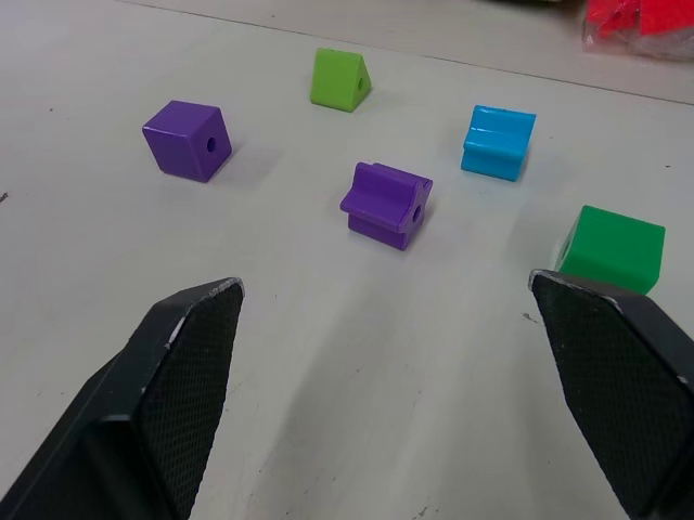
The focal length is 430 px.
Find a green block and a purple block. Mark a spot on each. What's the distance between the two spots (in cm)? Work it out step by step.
Green block: pixel (341, 86), depth ≈ 25.3 cm
Purple block: pixel (187, 135), depth ≈ 19.7 cm
Offset across the image ≈ 8.4 cm
Depth offset = 25.3 - 19.7 = 5.6 cm
Straight-line distance = sqrt(offset across the image^2 + depth offset^2) = sqrt(8.4^2 + 5.6^2) = 10.1 cm
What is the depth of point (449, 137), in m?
0.243
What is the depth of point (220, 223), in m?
0.199
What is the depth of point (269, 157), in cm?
23.3
